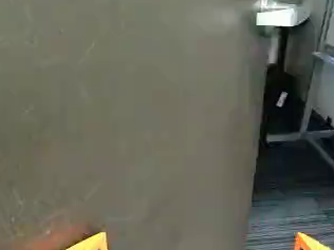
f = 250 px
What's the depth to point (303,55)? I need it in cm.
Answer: Point (303,55) sits about 249.4cm away.
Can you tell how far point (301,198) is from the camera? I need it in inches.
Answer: I'd estimate 54.2in.
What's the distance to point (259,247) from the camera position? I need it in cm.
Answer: Maybe 111.0cm.
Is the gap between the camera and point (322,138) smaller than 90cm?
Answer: no
